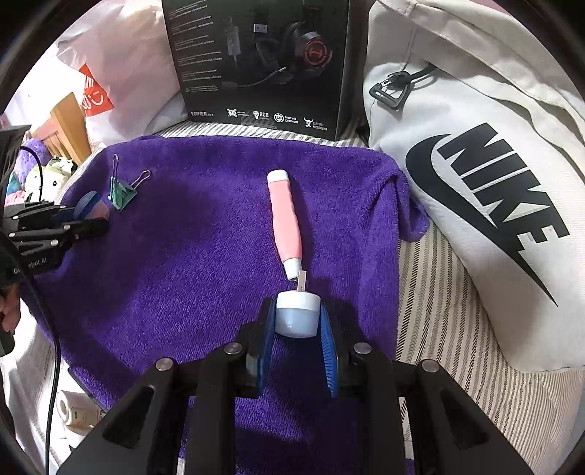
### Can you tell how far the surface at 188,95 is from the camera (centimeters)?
Approx. 21.9 centimeters

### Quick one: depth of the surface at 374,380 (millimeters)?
Approx. 60 millimeters

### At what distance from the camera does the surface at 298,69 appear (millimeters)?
Approx. 164 millimeters

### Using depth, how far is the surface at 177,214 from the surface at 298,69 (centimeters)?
Approx. 17.3 centimeters

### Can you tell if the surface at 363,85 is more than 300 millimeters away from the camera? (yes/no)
No

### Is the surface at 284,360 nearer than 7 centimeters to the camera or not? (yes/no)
No

